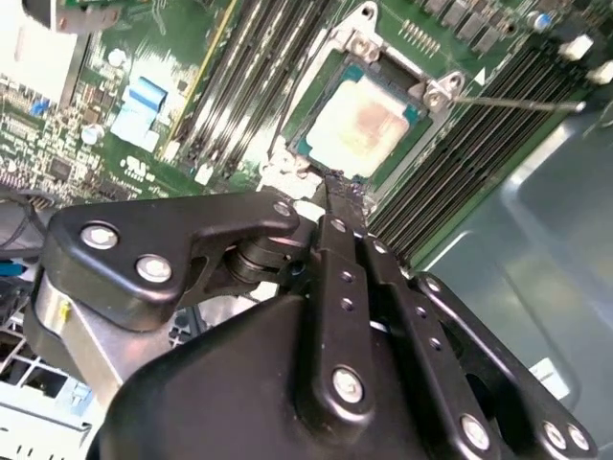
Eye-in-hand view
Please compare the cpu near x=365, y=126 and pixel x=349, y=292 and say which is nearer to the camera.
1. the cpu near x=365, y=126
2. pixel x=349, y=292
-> 2
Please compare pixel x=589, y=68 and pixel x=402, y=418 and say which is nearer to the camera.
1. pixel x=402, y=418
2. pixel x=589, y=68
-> 1
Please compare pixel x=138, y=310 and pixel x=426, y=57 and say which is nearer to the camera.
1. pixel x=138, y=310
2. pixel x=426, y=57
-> 1
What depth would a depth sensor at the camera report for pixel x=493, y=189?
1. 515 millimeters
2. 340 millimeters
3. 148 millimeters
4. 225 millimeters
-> 4
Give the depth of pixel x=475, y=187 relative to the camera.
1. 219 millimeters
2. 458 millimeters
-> 1
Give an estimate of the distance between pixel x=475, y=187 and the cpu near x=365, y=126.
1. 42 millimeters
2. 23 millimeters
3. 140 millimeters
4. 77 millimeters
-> 4
